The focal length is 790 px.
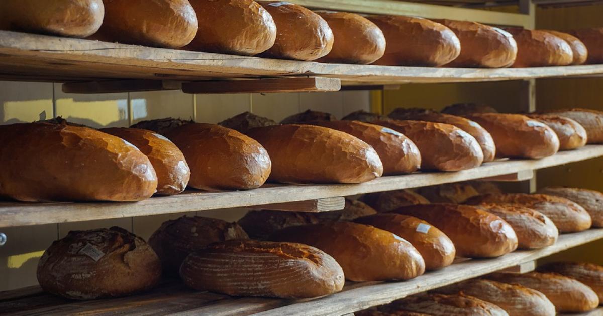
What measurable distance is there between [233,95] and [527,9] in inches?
69.4

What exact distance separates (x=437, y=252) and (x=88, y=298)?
1242 mm

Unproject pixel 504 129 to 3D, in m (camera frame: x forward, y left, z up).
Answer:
(3.39, -0.87, 0.12)

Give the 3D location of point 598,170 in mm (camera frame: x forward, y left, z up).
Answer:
(4352, -1638, -68)

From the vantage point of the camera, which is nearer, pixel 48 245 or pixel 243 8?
pixel 243 8

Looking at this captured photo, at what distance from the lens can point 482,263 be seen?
306cm

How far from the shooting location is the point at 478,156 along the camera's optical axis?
2971 millimetres

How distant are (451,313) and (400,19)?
112cm

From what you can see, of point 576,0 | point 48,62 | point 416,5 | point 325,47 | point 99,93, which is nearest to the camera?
point 48,62

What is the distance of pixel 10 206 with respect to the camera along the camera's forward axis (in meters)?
1.75

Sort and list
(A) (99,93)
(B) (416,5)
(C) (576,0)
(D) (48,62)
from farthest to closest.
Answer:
(C) (576,0) > (B) (416,5) > (A) (99,93) > (D) (48,62)

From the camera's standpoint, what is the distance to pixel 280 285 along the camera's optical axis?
2.37 m

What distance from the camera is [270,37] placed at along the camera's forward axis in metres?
2.20

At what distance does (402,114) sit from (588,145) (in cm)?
102

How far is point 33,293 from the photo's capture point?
2.49 m

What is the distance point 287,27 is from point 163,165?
575mm

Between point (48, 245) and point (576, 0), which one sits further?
point (576, 0)

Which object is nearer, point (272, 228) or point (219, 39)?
point (219, 39)

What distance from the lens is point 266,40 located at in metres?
2.20

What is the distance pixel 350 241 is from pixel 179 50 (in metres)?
1.05

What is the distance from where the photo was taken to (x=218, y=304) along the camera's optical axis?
235 centimetres

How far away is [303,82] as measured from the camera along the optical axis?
2400 mm

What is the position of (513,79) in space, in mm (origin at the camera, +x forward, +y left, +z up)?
(3441, -923, 345)
